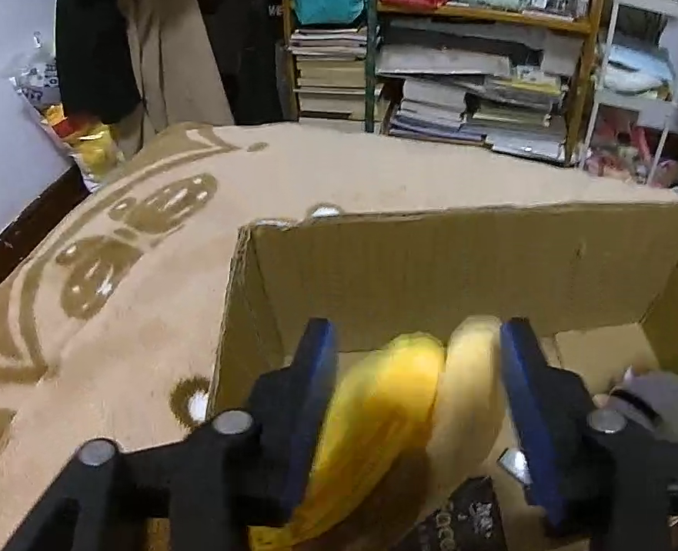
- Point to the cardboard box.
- (472, 262)
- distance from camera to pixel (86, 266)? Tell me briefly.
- 38.3 cm or so.
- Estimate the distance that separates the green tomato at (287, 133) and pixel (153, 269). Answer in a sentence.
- There isn't a green tomato in this view.
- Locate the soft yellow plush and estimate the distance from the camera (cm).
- (403, 416), 10.8 cm
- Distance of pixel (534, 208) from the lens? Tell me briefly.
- Looks like 20.3 cm.
